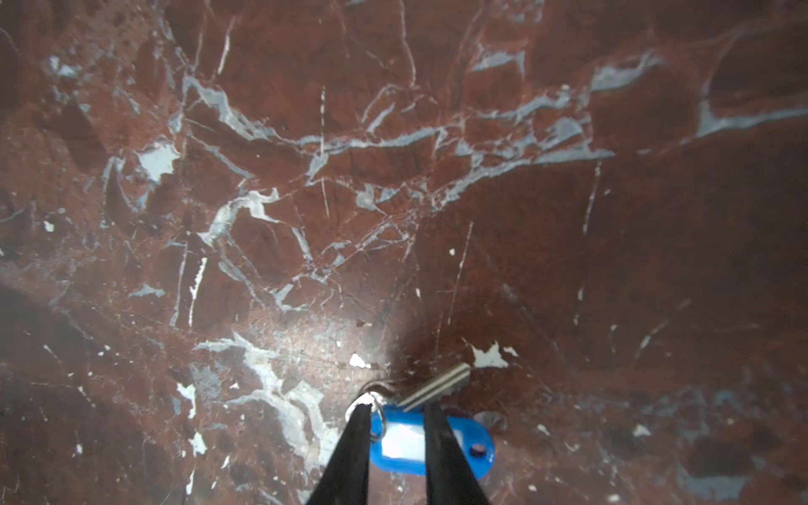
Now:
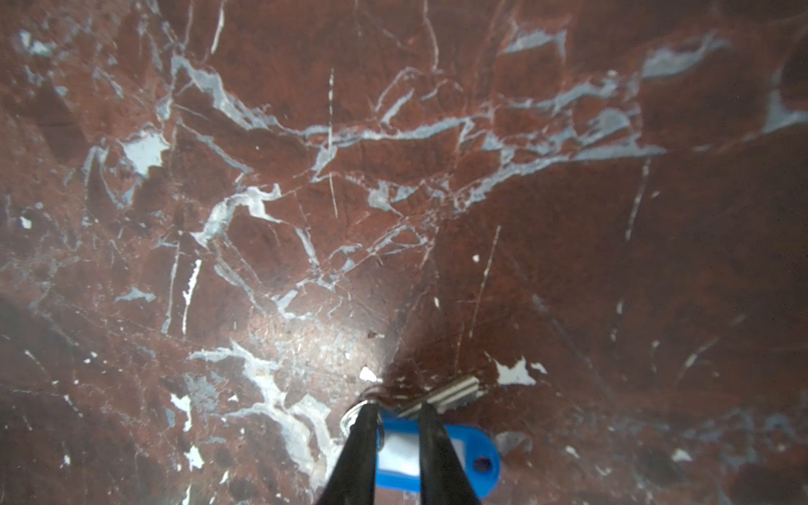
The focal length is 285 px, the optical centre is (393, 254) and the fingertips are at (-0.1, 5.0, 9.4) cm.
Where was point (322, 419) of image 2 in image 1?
[316, 404]
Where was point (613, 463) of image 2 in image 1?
[581, 440]
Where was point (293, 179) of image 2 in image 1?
[289, 183]
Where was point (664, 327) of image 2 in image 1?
[620, 311]
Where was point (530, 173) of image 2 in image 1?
[498, 175]
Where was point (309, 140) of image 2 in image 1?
[304, 148]
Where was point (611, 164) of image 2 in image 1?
[567, 166]
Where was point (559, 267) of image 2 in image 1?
[526, 259]
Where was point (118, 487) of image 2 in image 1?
[127, 475]
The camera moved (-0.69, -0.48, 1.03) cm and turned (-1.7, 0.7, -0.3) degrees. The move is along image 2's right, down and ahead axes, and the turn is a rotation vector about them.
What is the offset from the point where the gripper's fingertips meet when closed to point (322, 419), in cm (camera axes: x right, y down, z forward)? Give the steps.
Match in image 1: (316, 404)
Lens distortion: small
With the camera's turn undone = (316, 404) rotated by (1.7, -0.7, 0.3) degrees = (313, 393)
Parallax in y = 393 − 419 = -26 px
Pixels from centre = 393 − 254 = 139 px
Depth = (focal length × move down − pixels from centre × move ahead) ÷ parallax = (285 × (-0.48) − 139 × 1.03) ÷ (-26) = (-136.8 − 143.17) ÷ (-26) = -279.97 ÷ (-26) = 10.8 cm
Right of the camera ≈ -2.7 cm
Down from the camera ≈ 5.9 cm
Offset = (right, down, depth) − fingertips = (-2.7, 5.9, 10.8) − (-0.1, 5.0, 9.4) = (-2.6, 0.9, 1.4) cm
Would the fingertips close on that exact spot? maybe
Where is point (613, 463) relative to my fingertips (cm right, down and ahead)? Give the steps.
Match in image 1: (581, 440)
Lens distortion: small
With the camera's turn undone = (581, 440) rotated by (1.7, -0.7, 0.3) degrees = (572, 428)
Parallax in x = 572 − 613 = -41 px
Pixels from centre = 572 − 393 = 179 px
Depth = (focal length × move right − pixels from centre × move ahead) ÷ parallax = (285 × (-0.69) − 179 × 1.03) ÷ (-41) = (-196.65 − 184.37) ÷ (-41) = -381.02 ÷ (-41) = 9.3 cm
Right of the camera ≈ 7.2 cm
Down from the camera ≈ 6.4 cm
Offset = (right, down, depth) − fingertips = (7.2, 6.4, 9.3) − (-0.1, 5.0, 9.4) = (7.3, 1.4, -0.1) cm
Would the fingertips close on that exact spot? no
